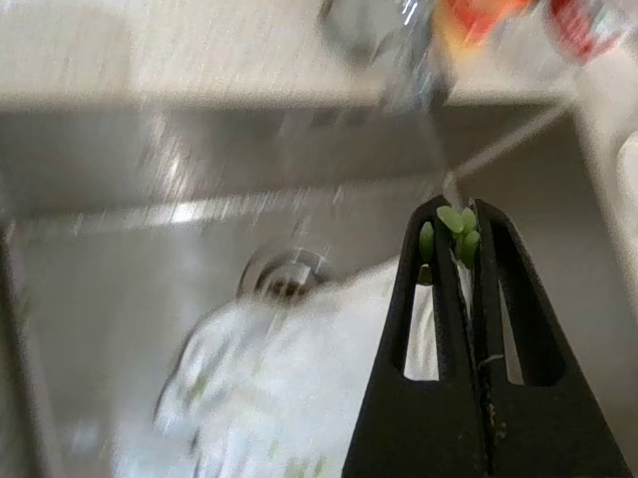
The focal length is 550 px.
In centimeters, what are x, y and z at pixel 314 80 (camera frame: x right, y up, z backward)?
(-0.2, 11.5, -39.7)

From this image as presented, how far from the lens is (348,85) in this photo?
39.8 cm

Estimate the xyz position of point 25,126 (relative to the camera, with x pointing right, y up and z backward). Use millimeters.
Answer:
(-163, 64, -336)

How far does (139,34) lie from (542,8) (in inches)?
11.17

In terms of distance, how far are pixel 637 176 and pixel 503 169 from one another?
0.138 m

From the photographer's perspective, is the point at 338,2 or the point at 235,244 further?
the point at 235,244

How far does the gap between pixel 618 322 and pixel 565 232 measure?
0.102 m

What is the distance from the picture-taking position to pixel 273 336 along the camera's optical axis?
0.553 metres

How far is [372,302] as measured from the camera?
609mm

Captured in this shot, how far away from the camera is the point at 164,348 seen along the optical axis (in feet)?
1.735

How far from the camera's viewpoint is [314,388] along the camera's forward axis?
55.5cm

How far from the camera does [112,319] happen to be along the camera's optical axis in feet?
1.692

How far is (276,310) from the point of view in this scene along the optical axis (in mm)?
568

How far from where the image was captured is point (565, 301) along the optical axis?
0.529 metres

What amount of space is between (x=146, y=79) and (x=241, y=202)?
21.5 cm

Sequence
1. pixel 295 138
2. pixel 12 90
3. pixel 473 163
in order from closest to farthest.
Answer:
pixel 12 90, pixel 295 138, pixel 473 163

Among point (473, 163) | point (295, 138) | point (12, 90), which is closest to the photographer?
point (12, 90)

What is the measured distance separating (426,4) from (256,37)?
0.119 m

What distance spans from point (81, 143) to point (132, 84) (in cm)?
5.1

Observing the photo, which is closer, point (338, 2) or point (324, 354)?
point (338, 2)

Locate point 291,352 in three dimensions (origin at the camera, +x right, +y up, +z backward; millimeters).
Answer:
(-25, -112, -546)

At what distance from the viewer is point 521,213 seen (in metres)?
0.559
